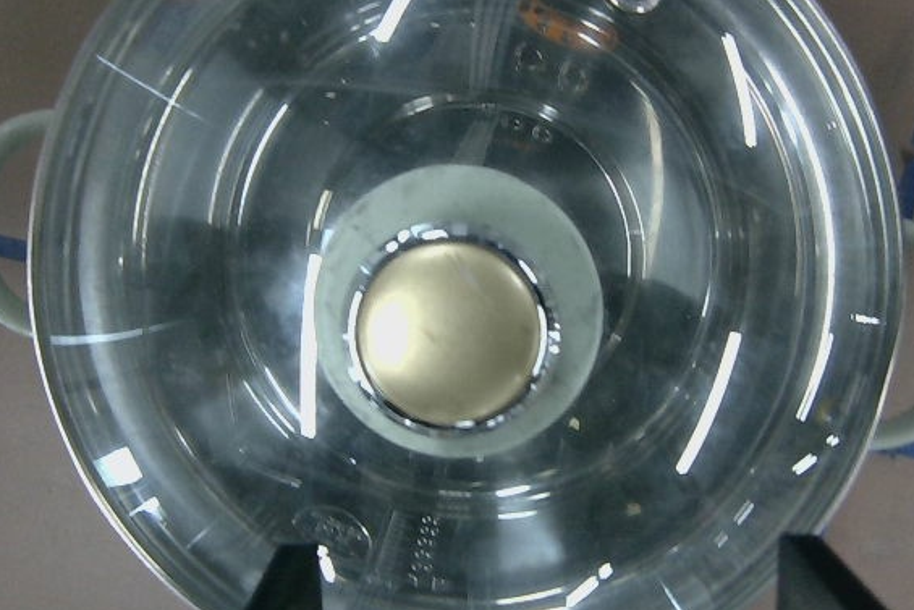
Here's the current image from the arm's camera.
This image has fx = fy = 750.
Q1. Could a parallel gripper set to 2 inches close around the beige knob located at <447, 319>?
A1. Yes.

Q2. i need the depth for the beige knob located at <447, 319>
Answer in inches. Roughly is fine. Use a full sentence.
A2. The distance from the camera to the beige knob located at <447, 319> is 6 inches.

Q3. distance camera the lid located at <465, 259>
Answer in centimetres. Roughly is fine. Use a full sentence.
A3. In this image, the depth of the lid located at <465, 259> is roughly 15 centimetres.

